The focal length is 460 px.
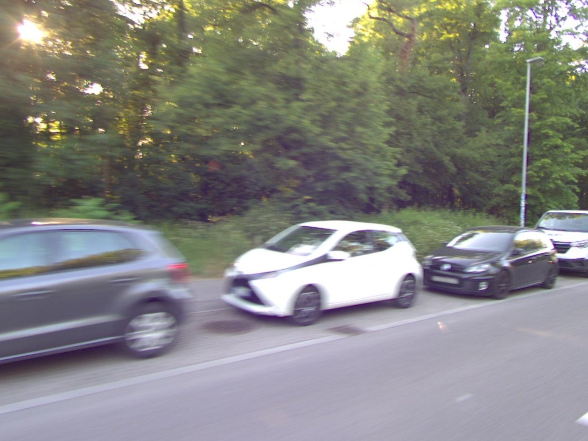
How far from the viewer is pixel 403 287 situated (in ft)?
26.9

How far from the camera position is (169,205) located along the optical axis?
19.8 m

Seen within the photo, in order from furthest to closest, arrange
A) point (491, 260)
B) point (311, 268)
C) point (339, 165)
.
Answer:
1. point (339, 165)
2. point (491, 260)
3. point (311, 268)

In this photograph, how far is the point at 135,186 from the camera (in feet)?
66.7

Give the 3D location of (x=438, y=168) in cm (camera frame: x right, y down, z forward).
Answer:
(732, -253, 2336)

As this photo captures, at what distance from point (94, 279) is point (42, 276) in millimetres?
483

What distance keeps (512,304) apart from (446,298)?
117cm

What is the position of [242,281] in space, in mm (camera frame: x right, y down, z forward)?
(-785, 897, 7092)

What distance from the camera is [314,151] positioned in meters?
12.2

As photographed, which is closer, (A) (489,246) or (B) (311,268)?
(B) (311,268)

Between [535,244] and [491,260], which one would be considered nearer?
[491,260]

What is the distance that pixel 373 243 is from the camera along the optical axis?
7.70 meters

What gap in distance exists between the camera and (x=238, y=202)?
21.3 m

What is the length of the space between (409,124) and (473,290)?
1176 cm

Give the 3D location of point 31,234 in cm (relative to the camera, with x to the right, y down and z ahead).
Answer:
(-253, 13, 448)

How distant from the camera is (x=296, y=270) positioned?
6736 millimetres

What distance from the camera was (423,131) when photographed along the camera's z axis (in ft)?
64.6

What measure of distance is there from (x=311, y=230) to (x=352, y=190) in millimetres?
6947

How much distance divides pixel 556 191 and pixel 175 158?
1907cm

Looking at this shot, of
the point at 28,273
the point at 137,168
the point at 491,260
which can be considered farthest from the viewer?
the point at 137,168

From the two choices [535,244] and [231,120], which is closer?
[535,244]

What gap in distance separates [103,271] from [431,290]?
7247 mm

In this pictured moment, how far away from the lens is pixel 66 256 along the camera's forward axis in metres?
4.88
